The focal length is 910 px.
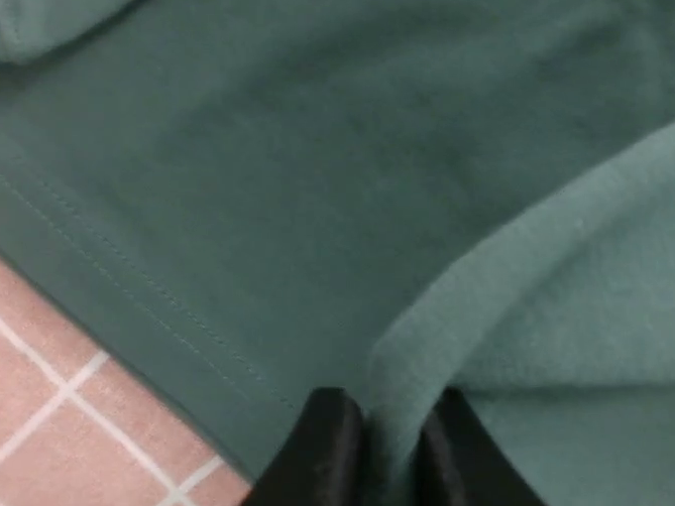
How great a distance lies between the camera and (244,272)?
22.5 centimetres

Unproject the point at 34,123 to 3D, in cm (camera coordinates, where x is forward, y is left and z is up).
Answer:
(22.4, 7.4, 3.2)

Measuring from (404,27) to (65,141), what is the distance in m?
0.088

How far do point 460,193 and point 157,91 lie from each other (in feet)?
0.242

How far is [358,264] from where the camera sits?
21.6cm

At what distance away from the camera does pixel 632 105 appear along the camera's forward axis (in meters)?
0.186

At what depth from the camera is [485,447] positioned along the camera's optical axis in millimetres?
98

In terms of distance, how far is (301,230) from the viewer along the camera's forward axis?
8.51 inches

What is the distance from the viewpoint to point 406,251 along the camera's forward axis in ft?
0.697

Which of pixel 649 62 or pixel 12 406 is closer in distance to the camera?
pixel 649 62

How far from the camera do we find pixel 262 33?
0.200m

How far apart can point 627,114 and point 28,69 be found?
138mm

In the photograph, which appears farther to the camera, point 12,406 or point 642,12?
point 12,406

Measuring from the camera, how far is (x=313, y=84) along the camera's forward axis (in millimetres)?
204

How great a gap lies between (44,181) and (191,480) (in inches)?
3.54

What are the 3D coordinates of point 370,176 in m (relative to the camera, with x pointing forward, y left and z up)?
(0.208, -0.008, 0.018)

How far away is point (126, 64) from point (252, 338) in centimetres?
7.3

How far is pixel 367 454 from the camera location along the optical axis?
10.7 cm

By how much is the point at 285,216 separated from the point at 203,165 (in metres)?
0.023

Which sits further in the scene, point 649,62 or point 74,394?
point 74,394

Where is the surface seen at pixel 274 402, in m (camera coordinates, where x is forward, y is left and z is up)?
(0.237, 0.016, -0.039)
